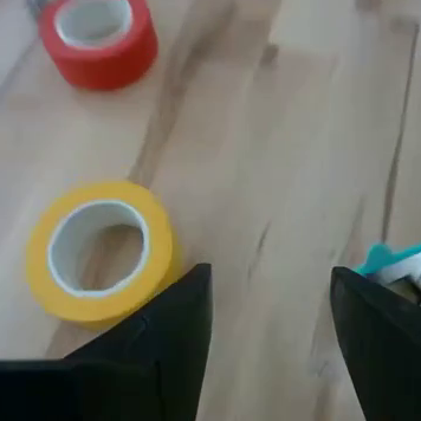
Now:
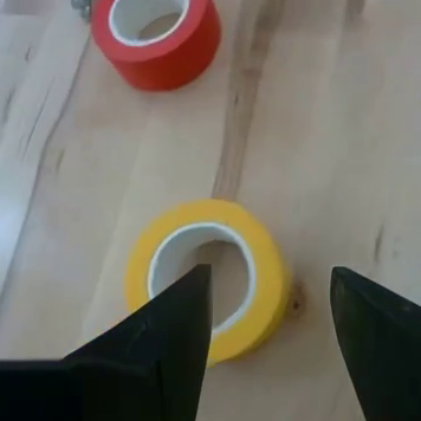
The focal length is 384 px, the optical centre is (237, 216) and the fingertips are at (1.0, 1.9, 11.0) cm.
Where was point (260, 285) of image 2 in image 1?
[151, 259]
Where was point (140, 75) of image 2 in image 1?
[78, 73]
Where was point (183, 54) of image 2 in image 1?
[120, 62]
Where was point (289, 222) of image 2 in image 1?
[191, 213]
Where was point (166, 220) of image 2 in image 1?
[76, 194]
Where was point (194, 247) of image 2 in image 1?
[100, 228]
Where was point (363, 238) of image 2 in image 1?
[250, 233]
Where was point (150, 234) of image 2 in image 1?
[58, 207]
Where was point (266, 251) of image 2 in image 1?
[162, 230]
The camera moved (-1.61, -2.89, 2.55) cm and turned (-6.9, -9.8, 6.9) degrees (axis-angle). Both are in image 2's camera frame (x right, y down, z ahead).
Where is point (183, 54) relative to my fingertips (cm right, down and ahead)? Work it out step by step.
In image 1: (120, 62)
Lens distortion: small
Corrected for the turn = (120, 62) rotated by (6.9, 9.8, -6.9) degrees = (164, 25)
Disparity in y = 25 − 54 = -29 px
Pixels from centre = 25 − 216 = -191 px
Depth = (focal length × move down − pixels from centre × move ahead) / disparity = (384 × (-2.89) − (-191) × 2.55) / (-29) = (-1109.76 − (-487.05)) / (-29) = -622.71 / (-29) = 21.5 cm
Right of the camera = (x − centre x) × depth / focal length = (183 − 237) × 21.5 / 384 = -3.0 cm
Down from the camera = (y − centre y) × depth / focal length = (54 − 216) × 21.5 / 384 = -9.1 cm
From the fingertips = (right, down, depth) − fingertips = (-3.0, -9.1, 21.5) − (1.0, 1.9, 11.0) = (-4.0, -11.0, 10.5) cm
Would the fingertips close on that exact spot? no
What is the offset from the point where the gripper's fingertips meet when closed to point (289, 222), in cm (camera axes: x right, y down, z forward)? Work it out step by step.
In image 1: (191, 213)
Lens distortion: small
Corrected for the turn = (191, 213) rotated by (6.9, 9.8, -6.9) degrees = (254, 168)
Disparity in y = 168 − 222 = -54 px
Pixels from centre = 168 − 216 = -48 px
Depth = (focal length × move down − pixels from centre × move ahead) / disparity = (384 × (-2.89) − (-48) × 2.55) / (-54) = (-1109.76 − (-122.4)) / (-54) = -987.36 / (-54) = 18.3 cm
Right of the camera = (x − centre x) × depth / focal length = (289 − 237) × 18.3 / 384 = 2.5 cm
Down from the camera = (y − centre y) × depth / focal length = (222 − 216) × 18.3 / 384 = 0.3 cm
From the fingertips = (right, down, depth) − fingertips = (2.5, 0.3, 18.3) − (1.0, 1.9, 11.0) = (1.5, -1.6, 7.3) cm
Would the fingertips close on that exact spot? no
